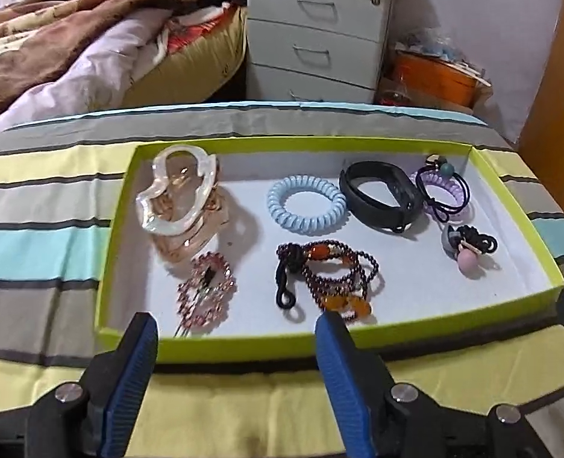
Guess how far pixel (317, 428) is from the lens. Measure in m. Approximately 0.158 m
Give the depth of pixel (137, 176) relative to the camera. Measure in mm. Approximately 240 mm
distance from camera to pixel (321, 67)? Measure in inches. Approximately 37.8 in
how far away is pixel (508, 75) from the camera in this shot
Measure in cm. Approximately 113.9 cm
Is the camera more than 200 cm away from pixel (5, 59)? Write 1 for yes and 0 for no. 0
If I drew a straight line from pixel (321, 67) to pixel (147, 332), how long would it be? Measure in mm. Approximately 994 mm
